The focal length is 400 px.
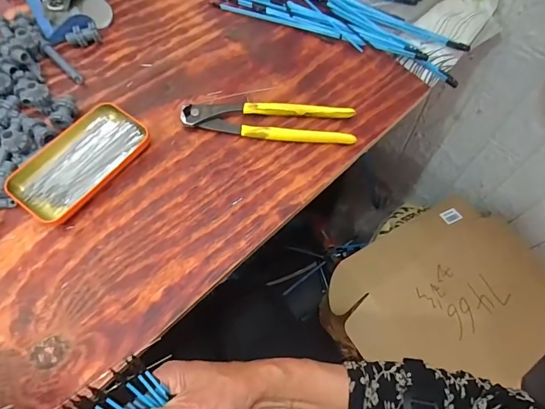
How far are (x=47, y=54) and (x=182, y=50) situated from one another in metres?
0.163

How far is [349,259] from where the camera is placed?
745 millimetres

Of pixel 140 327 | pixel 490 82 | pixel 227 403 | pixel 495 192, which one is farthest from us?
pixel 495 192

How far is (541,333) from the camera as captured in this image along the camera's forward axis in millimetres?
718

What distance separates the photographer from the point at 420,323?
2.262 ft

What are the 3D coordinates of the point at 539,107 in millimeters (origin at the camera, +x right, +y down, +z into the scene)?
(471, -171, 659)

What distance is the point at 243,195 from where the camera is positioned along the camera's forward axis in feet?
1.486

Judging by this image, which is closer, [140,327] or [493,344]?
[140,327]

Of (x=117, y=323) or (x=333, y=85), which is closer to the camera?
(x=117, y=323)

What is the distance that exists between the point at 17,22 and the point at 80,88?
128 mm

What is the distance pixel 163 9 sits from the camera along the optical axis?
1.922 ft

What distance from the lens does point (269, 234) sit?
434mm

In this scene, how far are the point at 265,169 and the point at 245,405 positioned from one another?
0.819ft

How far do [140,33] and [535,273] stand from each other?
814 mm

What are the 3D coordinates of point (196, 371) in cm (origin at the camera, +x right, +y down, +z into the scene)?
(-6.5, 14.5, 34.7)

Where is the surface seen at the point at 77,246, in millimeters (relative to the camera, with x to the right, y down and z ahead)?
(-200, 44, 433)

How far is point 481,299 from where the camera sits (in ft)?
2.356

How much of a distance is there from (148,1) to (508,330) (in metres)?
0.833

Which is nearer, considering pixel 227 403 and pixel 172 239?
pixel 227 403

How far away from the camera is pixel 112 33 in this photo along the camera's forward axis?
0.565 meters

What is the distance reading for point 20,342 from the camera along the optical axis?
0.393 metres

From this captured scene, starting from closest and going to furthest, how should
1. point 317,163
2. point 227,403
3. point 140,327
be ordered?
point 227,403, point 140,327, point 317,163

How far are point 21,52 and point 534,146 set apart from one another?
82.3 centimetres
